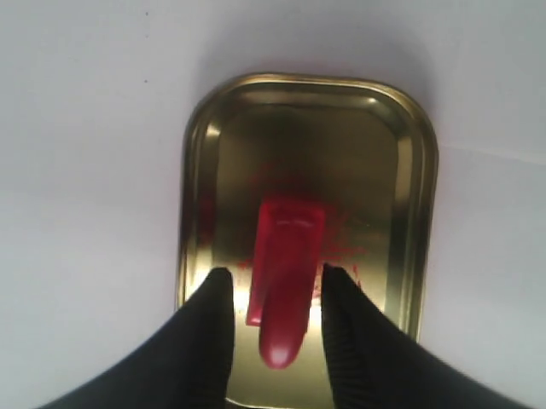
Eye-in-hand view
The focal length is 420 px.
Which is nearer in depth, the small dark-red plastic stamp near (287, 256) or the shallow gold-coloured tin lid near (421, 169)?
The small dark-red plastic stamp, by the look of it.
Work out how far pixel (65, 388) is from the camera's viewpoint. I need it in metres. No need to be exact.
I'd estimate 0.18 metres.
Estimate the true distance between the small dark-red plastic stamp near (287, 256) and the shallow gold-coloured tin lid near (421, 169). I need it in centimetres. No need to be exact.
About 6 centimetres.
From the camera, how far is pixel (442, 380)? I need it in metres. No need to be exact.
Pixel (442, 380) sits about 0.07 metres away.
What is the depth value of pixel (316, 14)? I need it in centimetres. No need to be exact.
That's 15 centimetres.
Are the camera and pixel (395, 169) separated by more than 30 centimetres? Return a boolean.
false
